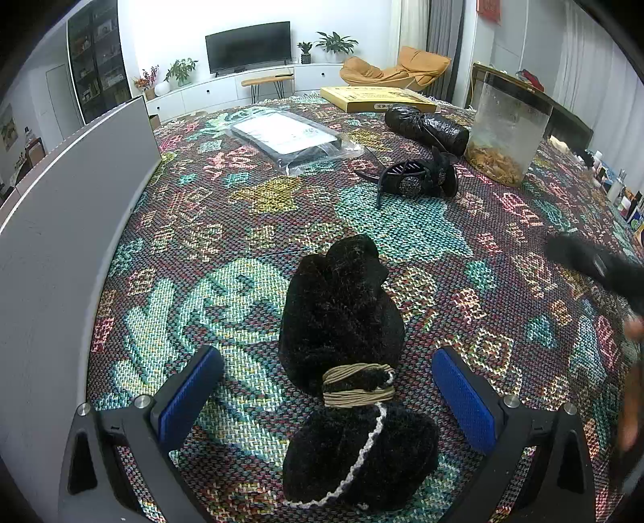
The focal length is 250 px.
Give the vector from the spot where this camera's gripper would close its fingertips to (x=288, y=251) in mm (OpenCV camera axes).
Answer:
(-22, -50, 17)

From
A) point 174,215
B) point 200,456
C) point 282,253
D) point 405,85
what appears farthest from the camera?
point 405,85

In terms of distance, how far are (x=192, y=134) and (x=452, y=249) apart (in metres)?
0.37

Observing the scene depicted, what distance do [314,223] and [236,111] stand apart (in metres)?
0.34

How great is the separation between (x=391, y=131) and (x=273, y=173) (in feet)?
0.56

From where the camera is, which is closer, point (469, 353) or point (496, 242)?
point (469, 353)

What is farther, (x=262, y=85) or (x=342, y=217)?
(x=262, y=85)

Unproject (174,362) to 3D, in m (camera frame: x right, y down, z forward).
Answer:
(-0.077, 0.044, 0.104)

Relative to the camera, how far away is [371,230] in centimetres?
15.7

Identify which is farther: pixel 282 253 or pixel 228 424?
pixel 282 253

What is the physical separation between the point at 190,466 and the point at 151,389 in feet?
0.14

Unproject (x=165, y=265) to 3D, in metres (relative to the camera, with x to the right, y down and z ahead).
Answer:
(-0.107, -0.007, 0.141)

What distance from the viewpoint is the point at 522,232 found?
16.2cm

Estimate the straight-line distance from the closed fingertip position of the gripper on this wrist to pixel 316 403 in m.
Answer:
0.04

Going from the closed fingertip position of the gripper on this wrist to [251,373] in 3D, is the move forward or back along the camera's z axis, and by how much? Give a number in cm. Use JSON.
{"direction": "back", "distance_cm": 2.6}

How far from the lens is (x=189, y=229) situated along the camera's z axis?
161mm

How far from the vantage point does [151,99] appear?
5.407 feet

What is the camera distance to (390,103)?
0.32 meters

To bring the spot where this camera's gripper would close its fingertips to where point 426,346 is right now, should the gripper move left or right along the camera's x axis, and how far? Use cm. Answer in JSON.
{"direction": "right", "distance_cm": 5.0}

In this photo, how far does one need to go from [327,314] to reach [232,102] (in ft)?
9.02

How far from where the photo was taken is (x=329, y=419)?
6.6cm

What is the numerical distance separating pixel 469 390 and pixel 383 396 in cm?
3.2

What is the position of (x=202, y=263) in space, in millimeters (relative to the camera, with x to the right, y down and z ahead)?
(-77, -8, 142)

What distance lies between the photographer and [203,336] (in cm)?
11.4

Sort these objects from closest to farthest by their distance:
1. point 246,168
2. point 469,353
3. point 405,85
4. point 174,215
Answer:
point 469,353
point 174,215
point 246,168
point 405,85

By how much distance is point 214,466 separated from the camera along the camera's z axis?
76 millimetres

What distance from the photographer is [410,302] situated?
0.13 meters
